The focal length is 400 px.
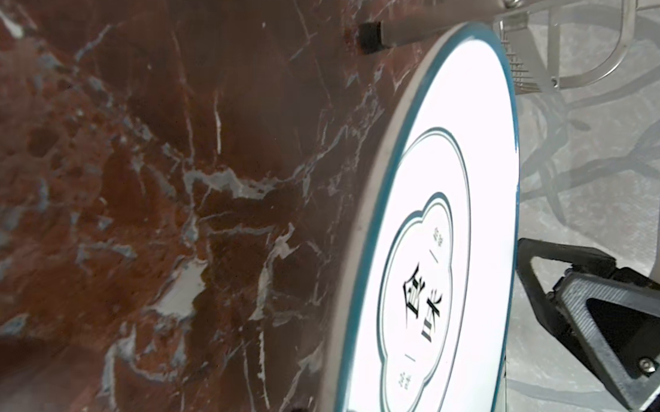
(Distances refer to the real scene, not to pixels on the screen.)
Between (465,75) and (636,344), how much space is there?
19.2cm

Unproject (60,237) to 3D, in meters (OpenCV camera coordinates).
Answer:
(-0.068, 0.007, 0.103)

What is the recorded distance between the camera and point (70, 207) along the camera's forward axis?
104 mm

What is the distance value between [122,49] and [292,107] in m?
0.078

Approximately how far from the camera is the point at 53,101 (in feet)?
0.329

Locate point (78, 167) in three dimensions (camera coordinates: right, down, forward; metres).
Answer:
(-0.065, -0.009, 0.105)

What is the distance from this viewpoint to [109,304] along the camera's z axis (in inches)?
4.46

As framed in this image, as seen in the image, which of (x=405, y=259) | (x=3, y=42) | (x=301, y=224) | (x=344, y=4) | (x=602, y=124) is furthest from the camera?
(x=602, y=124)

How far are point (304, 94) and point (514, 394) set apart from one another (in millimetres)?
754

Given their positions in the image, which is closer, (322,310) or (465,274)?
(465,274)

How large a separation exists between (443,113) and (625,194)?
0.596 meters

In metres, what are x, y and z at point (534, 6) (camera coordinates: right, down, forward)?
(0.095, -0.087, 0.185)

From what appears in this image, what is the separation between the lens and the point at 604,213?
0.598m

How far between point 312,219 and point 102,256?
0.329 ft

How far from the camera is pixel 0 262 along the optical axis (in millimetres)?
92

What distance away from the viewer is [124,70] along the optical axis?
0.115m

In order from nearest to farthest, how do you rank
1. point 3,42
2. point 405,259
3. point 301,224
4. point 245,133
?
1. point 3,42
2. point 405,259
3. point 245,133
4. point 301,224

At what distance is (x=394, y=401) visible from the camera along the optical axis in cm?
13.1

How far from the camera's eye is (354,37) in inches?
8.86

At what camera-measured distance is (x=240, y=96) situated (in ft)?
0.503

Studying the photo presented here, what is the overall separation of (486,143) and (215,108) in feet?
0.350

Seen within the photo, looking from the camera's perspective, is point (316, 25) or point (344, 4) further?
point (344, 4)
